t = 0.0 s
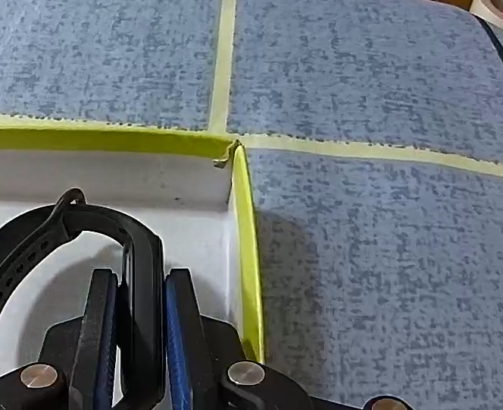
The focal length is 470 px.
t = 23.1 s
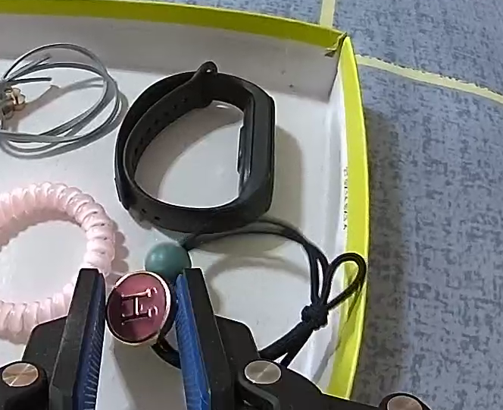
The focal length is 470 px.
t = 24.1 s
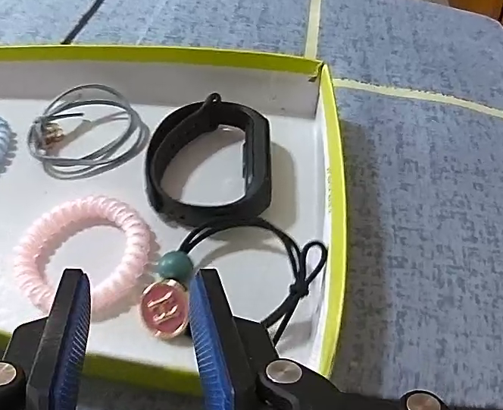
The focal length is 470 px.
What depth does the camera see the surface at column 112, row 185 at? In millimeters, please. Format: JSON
{"result_mm": 201}
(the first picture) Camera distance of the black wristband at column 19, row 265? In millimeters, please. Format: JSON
{"result_mm": 118}
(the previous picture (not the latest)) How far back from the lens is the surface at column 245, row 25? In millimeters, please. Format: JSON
{"result_mm": 174}
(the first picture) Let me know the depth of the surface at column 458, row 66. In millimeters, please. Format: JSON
{"result_mm": 215}
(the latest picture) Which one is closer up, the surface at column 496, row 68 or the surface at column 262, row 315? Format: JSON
{"result": "surface at column 262, row 315"}
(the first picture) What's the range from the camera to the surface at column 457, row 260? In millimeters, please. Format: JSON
{"result_mm": 159}
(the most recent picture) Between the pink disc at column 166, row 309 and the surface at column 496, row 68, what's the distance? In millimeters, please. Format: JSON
{"result_mm": 256}
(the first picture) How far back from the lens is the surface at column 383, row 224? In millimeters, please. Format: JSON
{"result_mm": 164}
